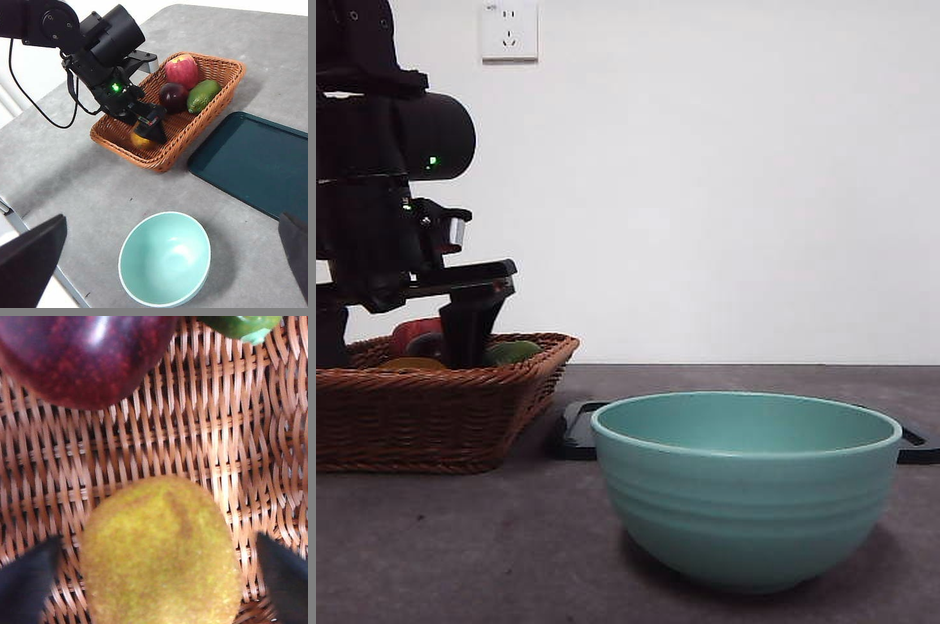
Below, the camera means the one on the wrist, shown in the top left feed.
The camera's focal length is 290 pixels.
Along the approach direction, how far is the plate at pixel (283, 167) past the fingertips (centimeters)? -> 31.5 centimeters
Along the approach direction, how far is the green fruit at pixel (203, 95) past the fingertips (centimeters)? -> 44.0 centimeters
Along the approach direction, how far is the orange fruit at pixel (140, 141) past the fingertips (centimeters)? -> 40.6 centimeters
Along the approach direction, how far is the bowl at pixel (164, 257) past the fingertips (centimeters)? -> 22.6 centimeters
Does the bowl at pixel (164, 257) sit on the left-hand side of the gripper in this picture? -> yep
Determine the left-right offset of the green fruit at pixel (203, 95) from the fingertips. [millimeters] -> 57 millimeters to the right
